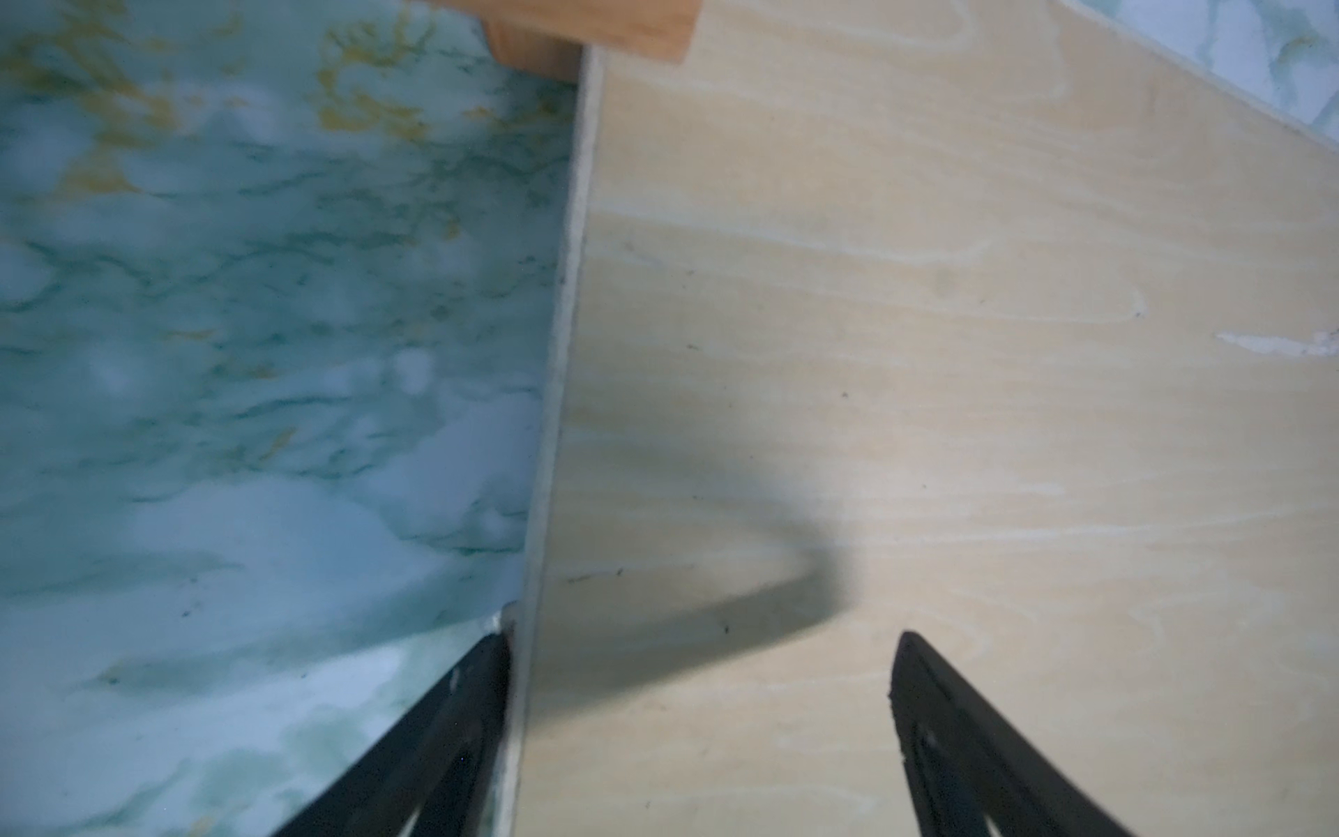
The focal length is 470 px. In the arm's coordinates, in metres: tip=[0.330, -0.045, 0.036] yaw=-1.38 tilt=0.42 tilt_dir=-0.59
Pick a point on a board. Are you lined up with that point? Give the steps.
Board: pixel (905, 363)
Going straight down, the gripper lands at: (677, 626)
Offset right in the image ≈ 0.053 m
Offset up in the image ≈ 0.054 m
Image right, in the arm's axes = (cos(yaw), sin(yaw)) = (cos(-1.38), sin(-1.38)) = (0.190, -0.982)
Image up, in the arm's axes = (-sin(yaw), cos(yaw)) = (0.982, 0.190)
Move = offset right × image right + offset up × image up = 0.053 × (0.190, -0.982) + 0.054 × (0.982, 0.190) = (0.063, -0.042) m
New position = tip + move = (0.330, -0.045) + (0.063, -0.042) = (0.393, -0.087) m
Length of the move = √(0.063² + (-0.042)²) = 0.076 m
Lined up (within 0.02 m)? 0.076 ≥ 0.02, so no
